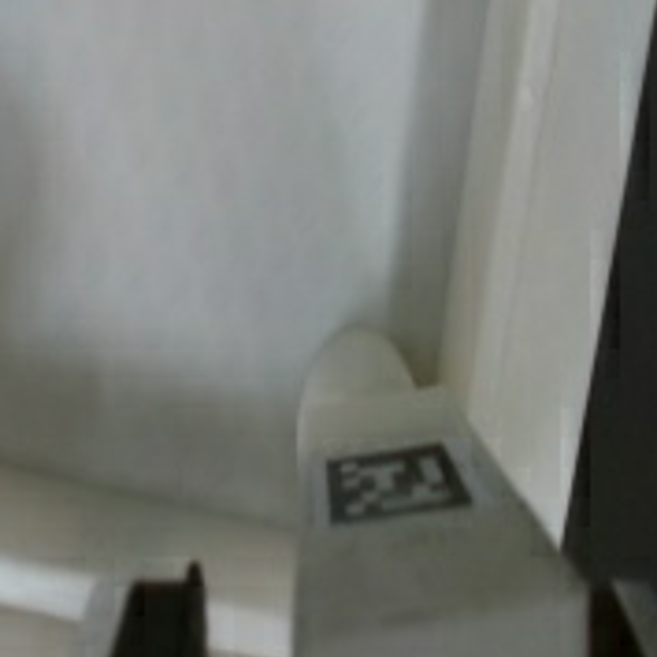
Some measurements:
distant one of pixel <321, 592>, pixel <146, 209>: pixel <146, 209>
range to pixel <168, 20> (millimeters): 139
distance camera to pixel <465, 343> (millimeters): 138
